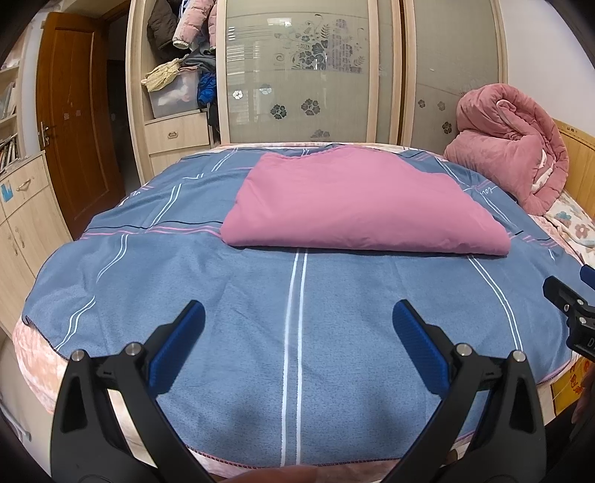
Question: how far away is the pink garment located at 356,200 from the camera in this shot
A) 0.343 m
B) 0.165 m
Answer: A

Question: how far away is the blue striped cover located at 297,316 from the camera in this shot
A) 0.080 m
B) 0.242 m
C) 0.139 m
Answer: B

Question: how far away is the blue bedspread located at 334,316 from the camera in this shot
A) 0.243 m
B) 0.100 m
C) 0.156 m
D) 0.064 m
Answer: A

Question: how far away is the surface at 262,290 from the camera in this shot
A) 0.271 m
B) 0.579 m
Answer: A

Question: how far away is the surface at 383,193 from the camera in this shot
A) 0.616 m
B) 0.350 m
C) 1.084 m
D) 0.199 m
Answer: B

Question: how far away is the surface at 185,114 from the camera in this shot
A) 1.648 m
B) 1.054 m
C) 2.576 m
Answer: B

